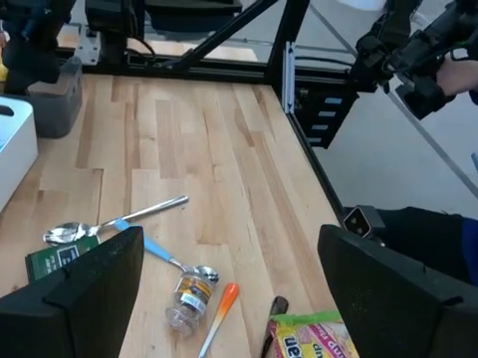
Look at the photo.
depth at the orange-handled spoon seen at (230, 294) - 38.9 cm
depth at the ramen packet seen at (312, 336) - 32.3 cm
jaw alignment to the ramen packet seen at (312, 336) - right: 9.9 cm; down: 20.2 cm
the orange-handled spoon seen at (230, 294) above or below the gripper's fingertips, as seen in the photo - below
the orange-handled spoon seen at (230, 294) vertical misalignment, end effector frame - down: 20.6 cm
